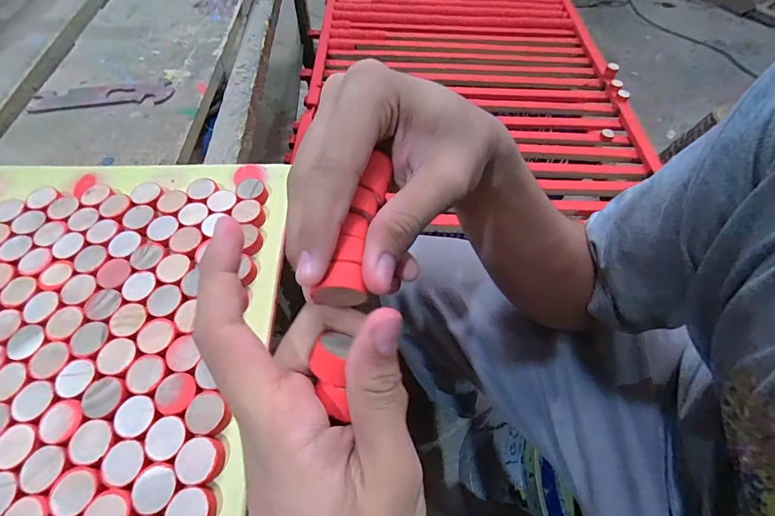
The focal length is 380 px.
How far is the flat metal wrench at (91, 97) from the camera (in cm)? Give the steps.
Edges: (29, 104), (175, 90)
True span across the view ≈ 14.7 cm
Span in pixels = √((175 - 29)² + (104 - 90)²) = 147 px
Depth = focal length · true span / span in pixels = 380 · 14.7 / 147 = 38.0 cm
